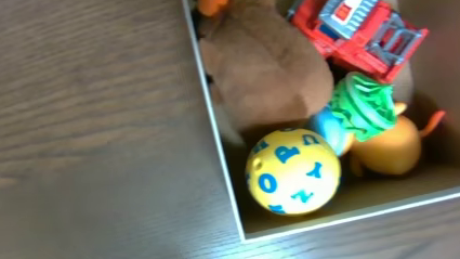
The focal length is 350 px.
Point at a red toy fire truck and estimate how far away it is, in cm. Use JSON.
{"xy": [357, 31], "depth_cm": 24.9}
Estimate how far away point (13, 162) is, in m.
0.353
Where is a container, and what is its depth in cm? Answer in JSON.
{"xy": [456, 78], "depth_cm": 25.6}
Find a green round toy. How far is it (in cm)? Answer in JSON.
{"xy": [363, 96], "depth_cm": 24.5}
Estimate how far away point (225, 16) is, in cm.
24.6
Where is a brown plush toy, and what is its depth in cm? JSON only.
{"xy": [266, 66], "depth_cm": 23.2}
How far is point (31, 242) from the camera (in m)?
0.362
